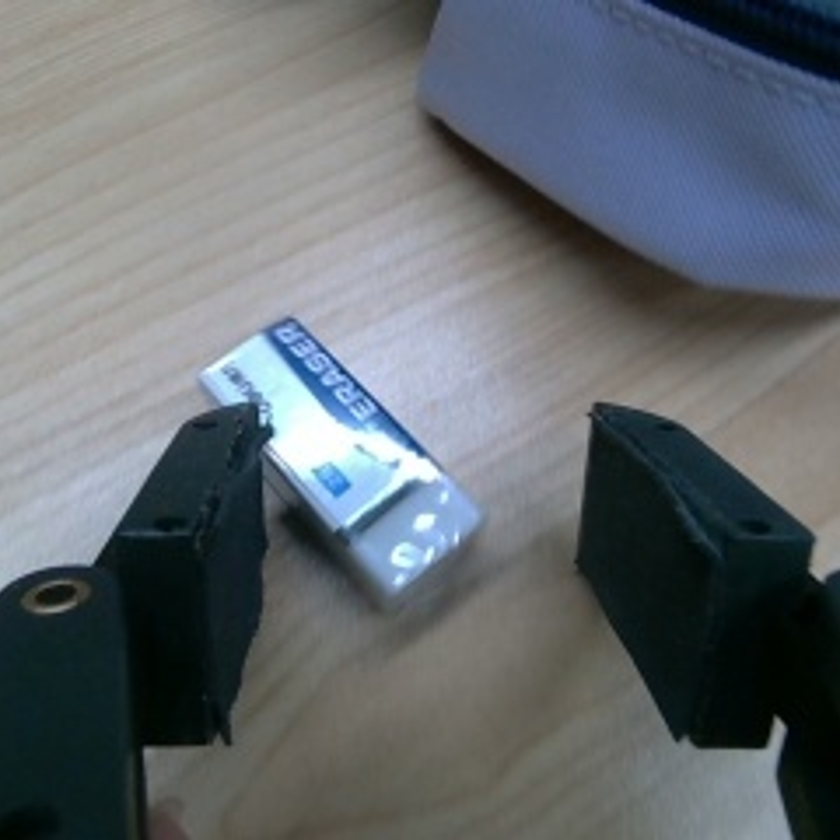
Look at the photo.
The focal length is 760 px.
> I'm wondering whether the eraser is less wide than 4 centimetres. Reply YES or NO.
YES
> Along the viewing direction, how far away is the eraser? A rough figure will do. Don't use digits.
Ten centimetres
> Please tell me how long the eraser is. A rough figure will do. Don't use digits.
Four centimetres
